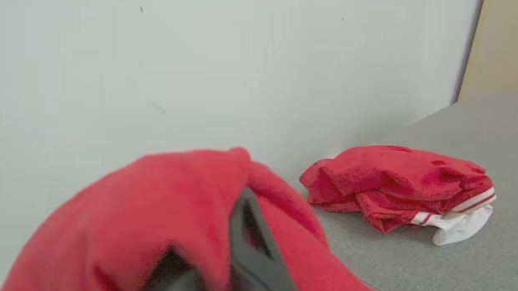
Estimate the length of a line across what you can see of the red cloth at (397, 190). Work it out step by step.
Actual size ≈ 10.4 cm
Edge pixels: (397, 146), (397, 226)
Size in pixels = 226 - 146 = 80 px
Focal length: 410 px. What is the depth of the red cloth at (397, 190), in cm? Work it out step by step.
Depth = focal length · actual size / size in pixels = 410 · 10.4 / 80 = 53.3 cm
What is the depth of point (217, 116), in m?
0.811
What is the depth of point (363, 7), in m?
1.004
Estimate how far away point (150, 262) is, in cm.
8.1
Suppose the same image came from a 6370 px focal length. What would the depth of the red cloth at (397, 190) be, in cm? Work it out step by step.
Depth = focal length · actual size / size in pixels = 6370 · 10.4 / 80 = 828.1 cm
